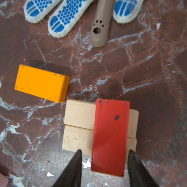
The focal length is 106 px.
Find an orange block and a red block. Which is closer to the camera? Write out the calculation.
Orange block: at (41, 82), depth ≈ 11.8 cm
Red block: at (110, 137), depth ≈ 9.1 cm
Depths: 9.1 < 11.8
Answer: red block
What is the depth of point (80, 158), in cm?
8.5
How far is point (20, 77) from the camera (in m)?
0.12
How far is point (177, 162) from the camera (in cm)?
11.0
